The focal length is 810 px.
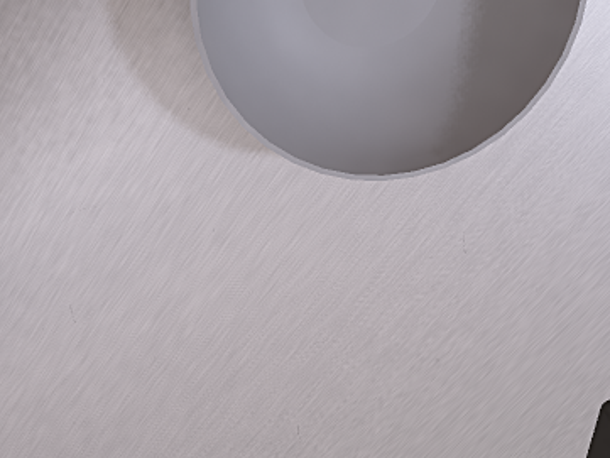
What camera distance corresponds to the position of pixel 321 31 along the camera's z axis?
0.423m

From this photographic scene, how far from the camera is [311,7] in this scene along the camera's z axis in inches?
16.41

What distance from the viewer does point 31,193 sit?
0.453 m

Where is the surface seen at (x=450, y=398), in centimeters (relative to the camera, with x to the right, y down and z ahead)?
(9.6, 11.2, 54.6)

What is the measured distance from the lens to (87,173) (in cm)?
45.1

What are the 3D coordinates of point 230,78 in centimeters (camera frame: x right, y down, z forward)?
(-3.6, -7.3, 39.3)

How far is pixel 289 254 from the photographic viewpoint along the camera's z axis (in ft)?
1.595

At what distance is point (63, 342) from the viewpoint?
50.0 cm

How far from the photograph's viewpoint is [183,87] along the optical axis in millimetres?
433

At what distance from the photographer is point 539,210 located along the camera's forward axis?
0.488m

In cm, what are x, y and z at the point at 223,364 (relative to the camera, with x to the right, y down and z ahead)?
(-5.2, 8.7, 51.8)

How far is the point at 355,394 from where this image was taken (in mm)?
538
